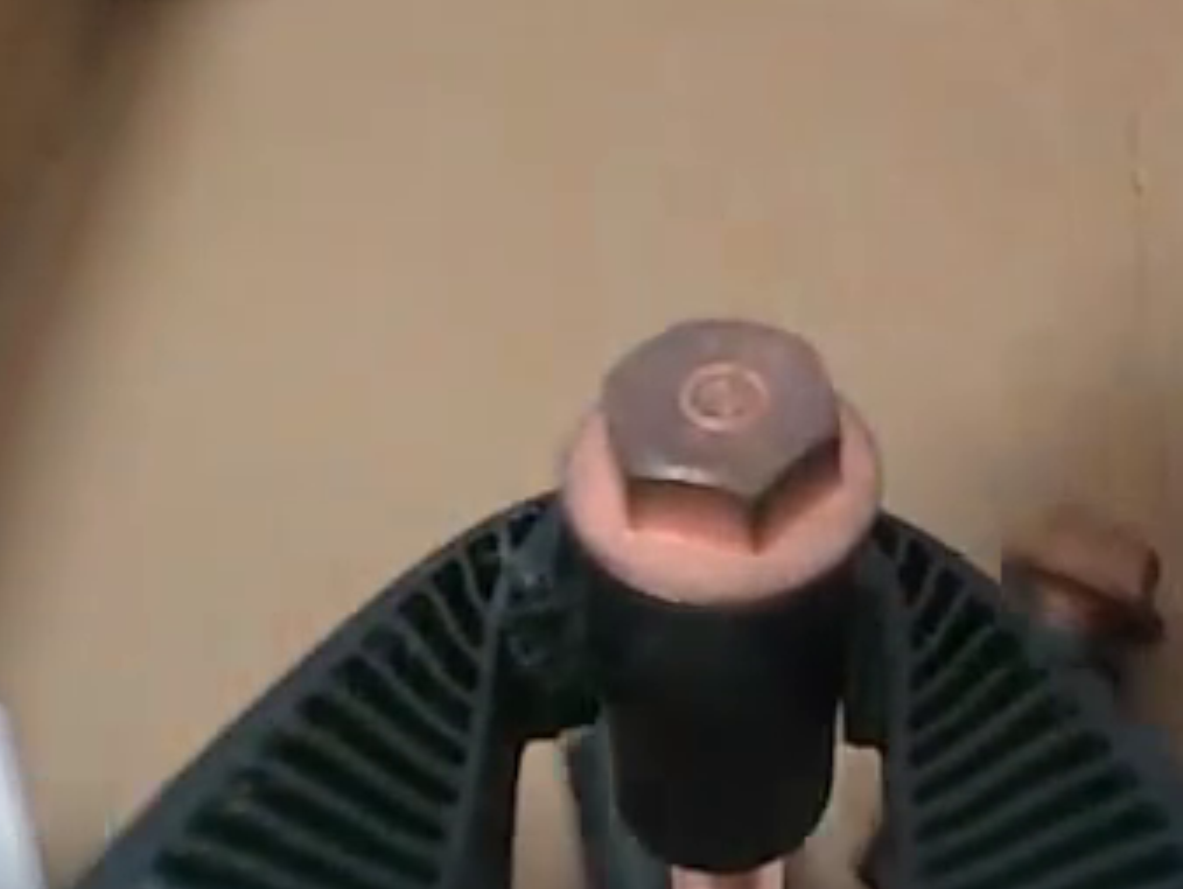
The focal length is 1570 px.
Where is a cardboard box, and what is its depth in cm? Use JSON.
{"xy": [260, 47], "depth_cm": 26.3}
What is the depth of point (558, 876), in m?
0.190
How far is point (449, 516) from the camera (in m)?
0.217
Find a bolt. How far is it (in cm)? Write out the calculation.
Pixel: (719, 414)
Endpoints: (610, 437), (841, 437)
Apparent size = 841 - 610 = 231 px
Physical size ≈ 1.6 cm
Depth = focal length * physical size / apparent size = 1570 * 1.6 / 231 = 10.9 cm
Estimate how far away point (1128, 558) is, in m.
0.189
